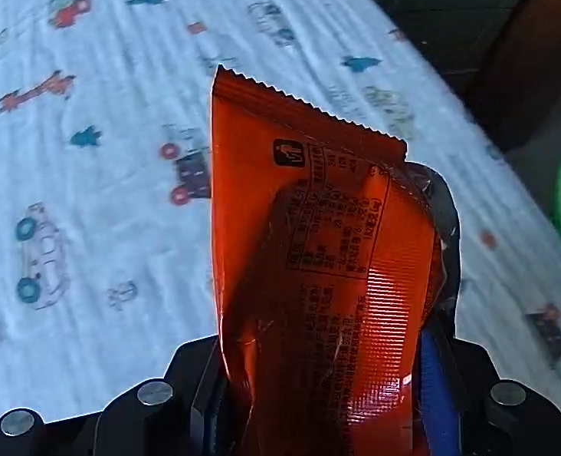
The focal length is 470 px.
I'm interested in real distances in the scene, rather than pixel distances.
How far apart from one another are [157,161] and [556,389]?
0.24 m

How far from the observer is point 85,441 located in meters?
0.07

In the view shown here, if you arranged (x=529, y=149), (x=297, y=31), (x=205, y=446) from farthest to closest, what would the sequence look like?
(x=529, y=149) > (x=297, y=31) > (x=205, y=446)

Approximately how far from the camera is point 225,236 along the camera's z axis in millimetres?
88

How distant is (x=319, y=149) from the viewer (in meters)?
0.09

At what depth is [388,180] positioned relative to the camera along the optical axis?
96mm

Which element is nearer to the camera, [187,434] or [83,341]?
[187,434]

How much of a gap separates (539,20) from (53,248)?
1.15 m

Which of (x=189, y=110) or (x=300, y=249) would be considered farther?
(x=189, y=110)

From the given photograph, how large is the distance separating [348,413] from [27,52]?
29.6 centimetres

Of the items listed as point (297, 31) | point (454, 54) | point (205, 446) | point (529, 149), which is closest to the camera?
point (205, 446)

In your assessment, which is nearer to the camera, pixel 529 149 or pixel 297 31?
pixel 297 31

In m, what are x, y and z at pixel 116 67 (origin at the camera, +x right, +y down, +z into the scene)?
(-0.105, -0.098, 0.274)

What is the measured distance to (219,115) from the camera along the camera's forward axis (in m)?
0.09

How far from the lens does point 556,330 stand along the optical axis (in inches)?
8.93

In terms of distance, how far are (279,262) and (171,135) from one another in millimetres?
182

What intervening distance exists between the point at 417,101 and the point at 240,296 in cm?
25.3

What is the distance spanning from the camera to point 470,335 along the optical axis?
0.722ft

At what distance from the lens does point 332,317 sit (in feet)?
0.31

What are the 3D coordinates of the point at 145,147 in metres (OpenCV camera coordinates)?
(-0.074, -0.042, 0.247)

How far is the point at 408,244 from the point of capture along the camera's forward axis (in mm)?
96

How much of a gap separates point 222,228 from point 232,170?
11 millimetres

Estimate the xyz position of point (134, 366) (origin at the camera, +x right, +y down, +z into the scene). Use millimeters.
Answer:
(-63, 59, 190)
